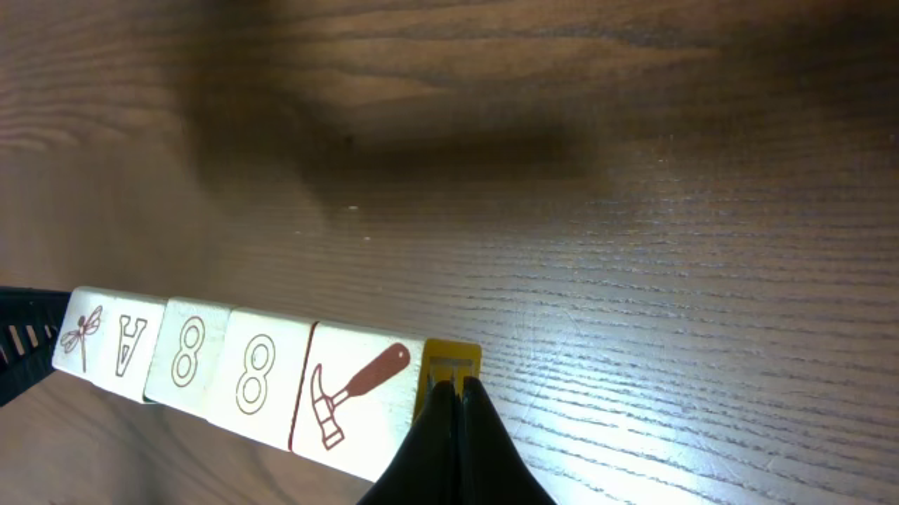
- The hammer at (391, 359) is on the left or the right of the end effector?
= left
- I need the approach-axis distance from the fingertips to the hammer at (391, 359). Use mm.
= 12
